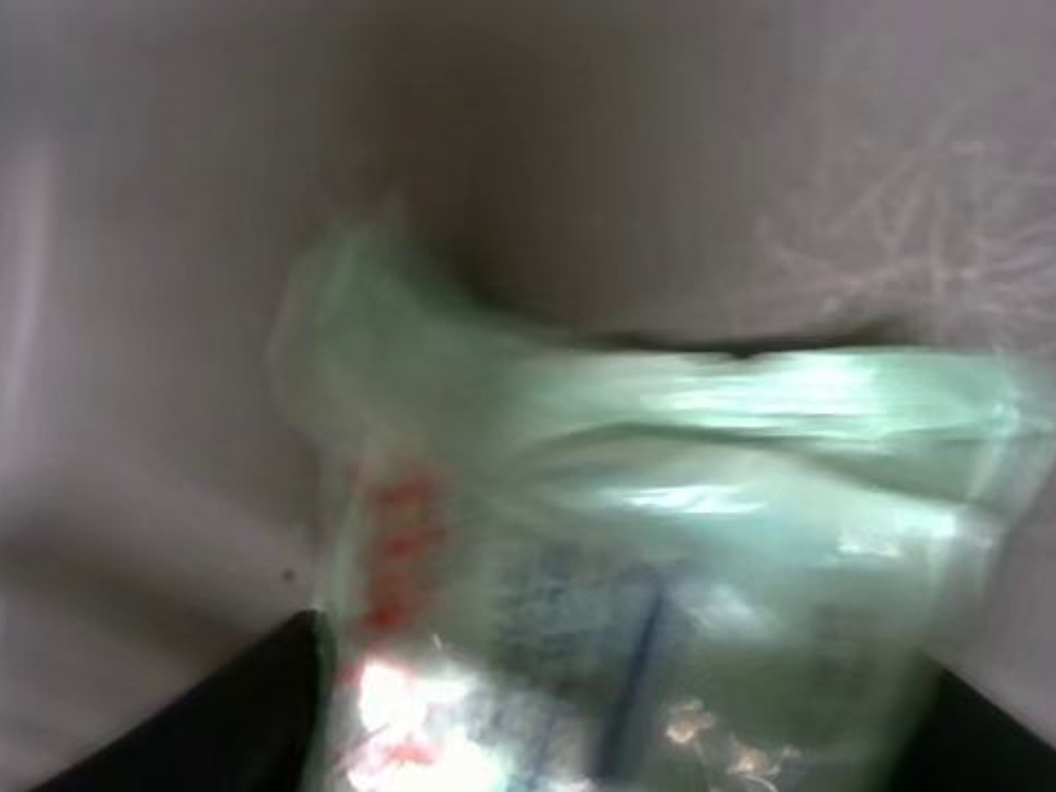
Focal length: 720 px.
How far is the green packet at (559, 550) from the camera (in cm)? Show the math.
Real size ≈ 8.5 cm
Opposite edges: (326, 501), (952, 633)
Size in pixels = √((952 - 326)² + (633 - 501)²) = 640 px
Depth = focal length × real size / size in pixels = 720 × 8.5 / 640 = 9.6 cm
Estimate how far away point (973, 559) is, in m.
0.087
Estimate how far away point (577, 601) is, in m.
0.091
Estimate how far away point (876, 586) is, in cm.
8.8
